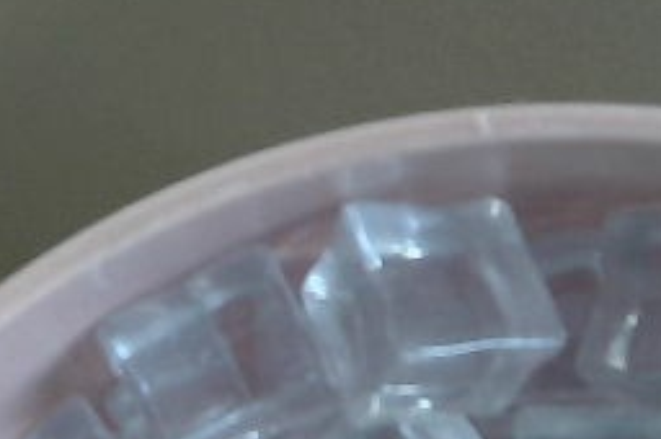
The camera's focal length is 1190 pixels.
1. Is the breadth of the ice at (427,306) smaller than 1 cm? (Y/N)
N
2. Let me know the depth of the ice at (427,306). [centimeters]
15 cm
